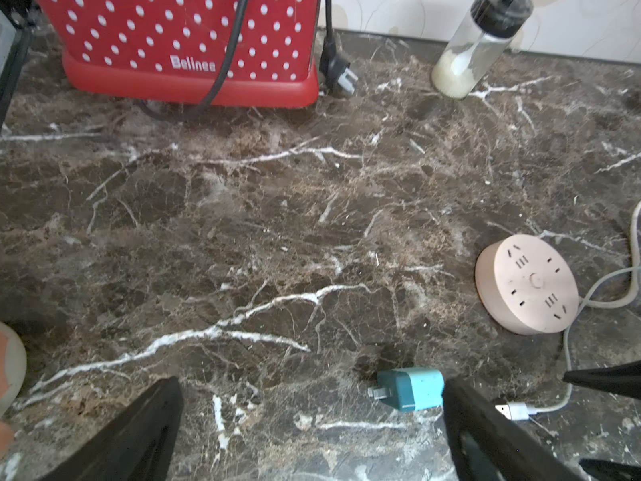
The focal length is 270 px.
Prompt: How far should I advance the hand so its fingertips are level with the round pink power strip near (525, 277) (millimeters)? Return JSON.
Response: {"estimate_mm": 178}

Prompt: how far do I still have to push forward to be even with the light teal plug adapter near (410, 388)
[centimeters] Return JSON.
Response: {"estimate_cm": 8.5}

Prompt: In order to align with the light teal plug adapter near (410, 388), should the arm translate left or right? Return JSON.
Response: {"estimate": "right"}

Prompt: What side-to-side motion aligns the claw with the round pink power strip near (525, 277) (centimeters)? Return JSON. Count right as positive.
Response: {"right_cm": 23.1}

